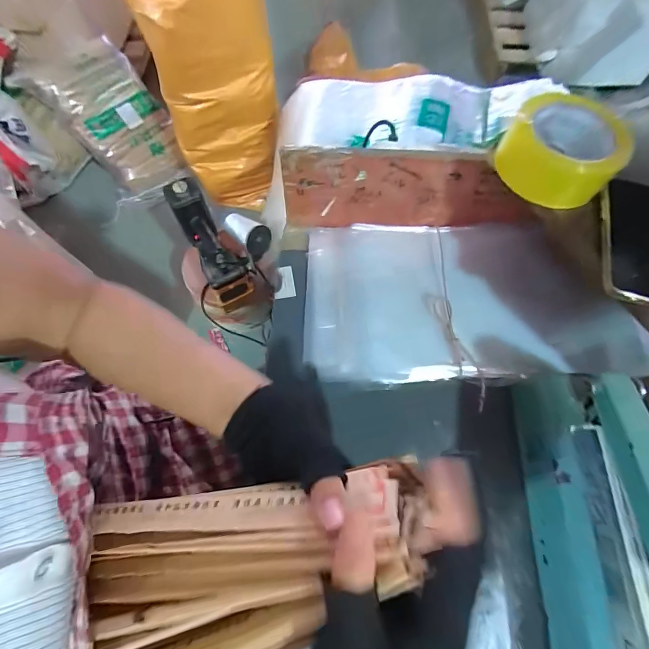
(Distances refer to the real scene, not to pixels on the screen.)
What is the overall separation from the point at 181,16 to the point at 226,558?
0.901 meters

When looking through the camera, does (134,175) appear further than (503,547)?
Yes

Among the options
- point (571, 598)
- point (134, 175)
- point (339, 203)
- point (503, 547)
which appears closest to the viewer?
point (571, 598)

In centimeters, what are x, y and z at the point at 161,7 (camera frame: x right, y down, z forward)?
(-31.9, -62.0, 70.1)

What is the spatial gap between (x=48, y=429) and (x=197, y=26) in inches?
31.94

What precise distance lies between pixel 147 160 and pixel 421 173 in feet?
3.427

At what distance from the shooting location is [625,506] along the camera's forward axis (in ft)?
0.980

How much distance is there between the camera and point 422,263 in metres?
0.475

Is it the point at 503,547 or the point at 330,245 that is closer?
the point at 503,547

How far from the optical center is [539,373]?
15.72 inches

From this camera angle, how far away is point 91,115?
1094mm

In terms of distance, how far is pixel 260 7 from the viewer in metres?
0.833

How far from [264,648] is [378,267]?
39.6 centimetres

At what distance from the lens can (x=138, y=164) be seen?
3.728 feet

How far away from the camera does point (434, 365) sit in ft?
1.408

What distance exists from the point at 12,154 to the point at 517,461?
133.4cm

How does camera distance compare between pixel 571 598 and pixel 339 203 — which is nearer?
pixel 571 598

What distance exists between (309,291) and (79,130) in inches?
42.94

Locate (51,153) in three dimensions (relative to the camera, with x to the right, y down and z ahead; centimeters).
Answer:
(-83.2, -52.0, 108.7)

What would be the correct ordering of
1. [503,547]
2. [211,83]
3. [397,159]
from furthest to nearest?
[211,83]
[397,159]
[503,547]

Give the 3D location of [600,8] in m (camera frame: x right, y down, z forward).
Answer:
(0.884, -1.011, 1.153)

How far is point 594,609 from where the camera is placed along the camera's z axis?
30.1cm

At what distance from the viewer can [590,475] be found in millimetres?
325
